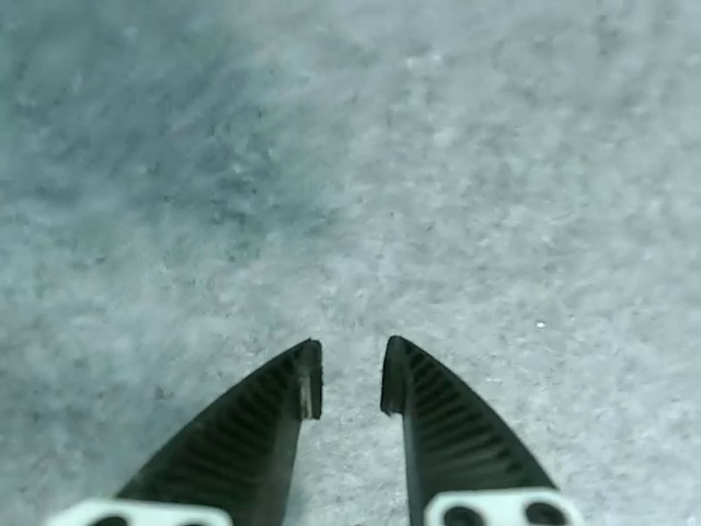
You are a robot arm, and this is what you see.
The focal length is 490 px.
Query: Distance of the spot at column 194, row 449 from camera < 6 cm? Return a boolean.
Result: false
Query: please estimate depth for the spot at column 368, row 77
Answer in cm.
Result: 13.9 cm
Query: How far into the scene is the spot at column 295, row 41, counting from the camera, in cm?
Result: 13.6 cm
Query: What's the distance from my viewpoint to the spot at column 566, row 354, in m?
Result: 0.169 m
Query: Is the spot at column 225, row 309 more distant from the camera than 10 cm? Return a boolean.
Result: true
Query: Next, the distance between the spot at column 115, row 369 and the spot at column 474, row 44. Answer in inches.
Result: 6.0 in
